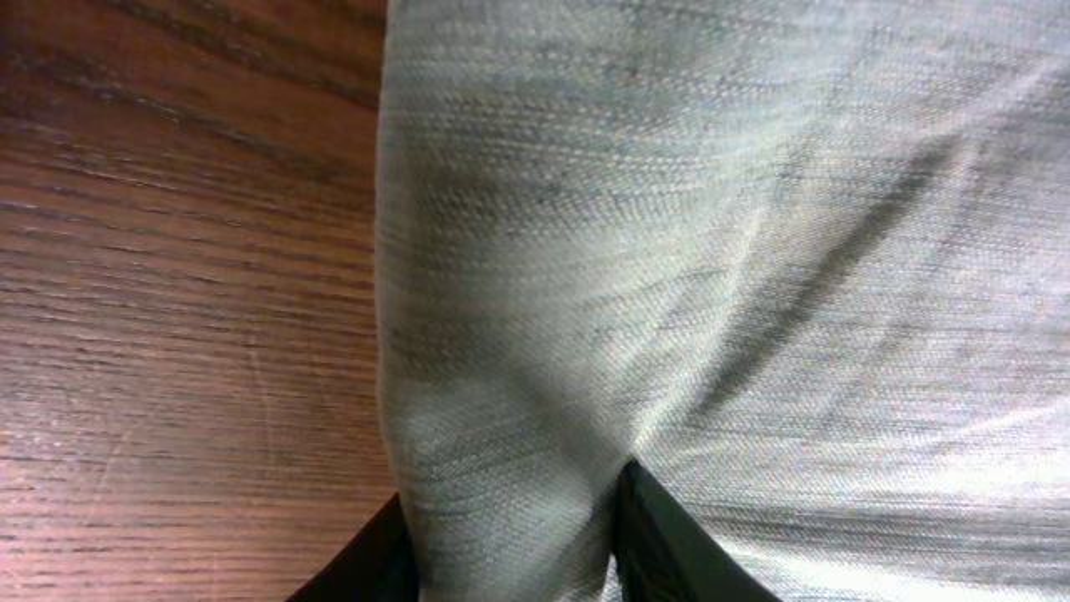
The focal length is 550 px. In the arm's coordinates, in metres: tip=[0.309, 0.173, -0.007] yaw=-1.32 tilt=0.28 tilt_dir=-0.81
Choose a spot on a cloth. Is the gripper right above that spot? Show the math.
Cloth: at (723, 251)
Going straight down, the gripper lands at: (531, 494)
Error right in the image ~ 0.032 m
Error up in the image ~ 0.043 m
Image right, in the arm's axes = (cos(yaw), sin(yaw)) = (cos(-1.32), sin(-1.32)) = (0.248, -0.969)
Image up, in the arm's axes = (-sin(yaw), cos(yaw)) = (0.969, 0.248)
Move = error right * image right + error up * image up = 0.032 * (0.248, -0.969) + 0.043 * (0.969, 0.248) = (0.050, -0.020) m
New position = tip + move = (0.309, 0.173) + (0.050, -0.020) = (0.359, 0.153) m
Length of the move = sqrt(0.050**2 + (-0.020)**2) = 0.054 m
Lined up (within 0.02 m)? 0.054 >= 0.02, so no
